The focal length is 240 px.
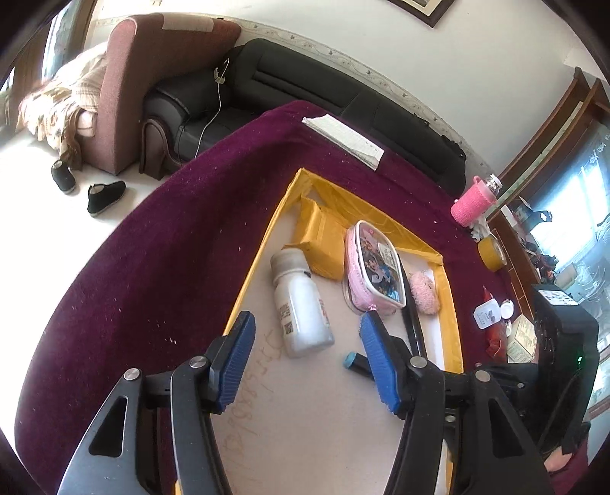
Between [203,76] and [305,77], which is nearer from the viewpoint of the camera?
[203,76]

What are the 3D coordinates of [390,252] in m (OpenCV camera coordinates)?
(0.092, -0.006, 0.244)

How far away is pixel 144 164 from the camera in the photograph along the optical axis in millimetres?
1008

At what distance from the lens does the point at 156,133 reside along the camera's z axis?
865 mm

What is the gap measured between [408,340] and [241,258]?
18.2 centimetres

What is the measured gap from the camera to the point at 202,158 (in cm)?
22.8

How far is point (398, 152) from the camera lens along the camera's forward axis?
129.3cm

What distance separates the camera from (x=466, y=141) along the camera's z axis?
1.319 m

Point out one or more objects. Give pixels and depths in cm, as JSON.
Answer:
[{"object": "white bottle", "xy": [300, 309], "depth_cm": 14.7}]

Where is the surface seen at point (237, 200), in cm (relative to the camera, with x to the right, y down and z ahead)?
(-6.6, -5.6, 21.6)

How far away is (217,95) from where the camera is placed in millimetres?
958

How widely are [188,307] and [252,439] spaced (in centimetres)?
9.7

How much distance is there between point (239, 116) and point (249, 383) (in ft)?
4.178

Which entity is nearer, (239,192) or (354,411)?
(354,411)

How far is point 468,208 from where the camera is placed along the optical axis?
52.2cm

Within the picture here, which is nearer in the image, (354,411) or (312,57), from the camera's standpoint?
(354,411)

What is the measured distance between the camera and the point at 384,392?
72 millimetres

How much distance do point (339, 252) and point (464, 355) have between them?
0.816 ft
